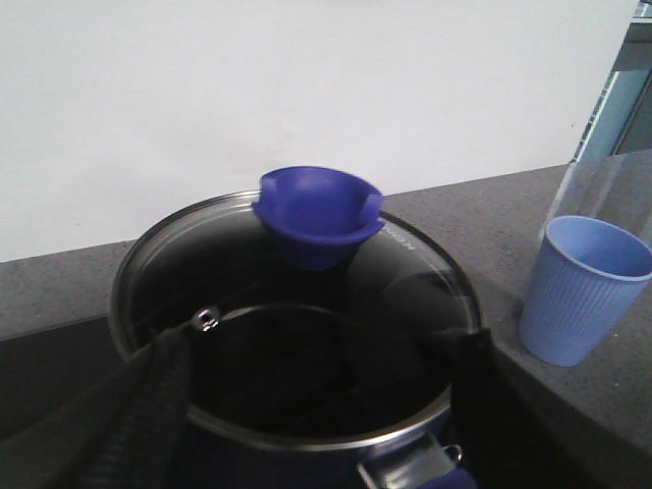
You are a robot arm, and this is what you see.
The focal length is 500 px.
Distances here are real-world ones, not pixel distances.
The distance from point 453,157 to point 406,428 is 498 mm.
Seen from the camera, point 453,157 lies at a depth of 633 mm.
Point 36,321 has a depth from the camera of 386 mm.
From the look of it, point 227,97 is 447 mm from the camera.
